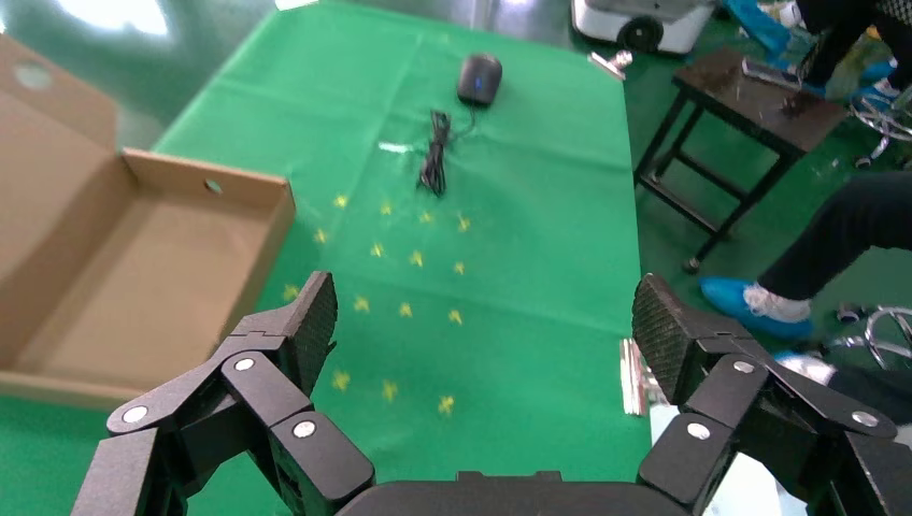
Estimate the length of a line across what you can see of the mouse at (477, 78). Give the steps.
True size ≈ 5.6 cm
Edges: (460, 74), (499, 83)
Size in the image = √((499 - 460)² + (83 - 74)²) = 40 px
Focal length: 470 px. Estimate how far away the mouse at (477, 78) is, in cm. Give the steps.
Distance from the camera = focal length · true size / size in the image = 470 · 5.6 / 40 = 65.8 cm
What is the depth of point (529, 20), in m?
2.326
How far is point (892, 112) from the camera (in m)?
2.052
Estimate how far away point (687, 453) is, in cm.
8.2
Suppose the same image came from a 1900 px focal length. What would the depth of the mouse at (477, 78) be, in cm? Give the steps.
Distance from the camera = focal length · true size / size in the image = 1900 · 5.6 / 40 = 266.0 cm
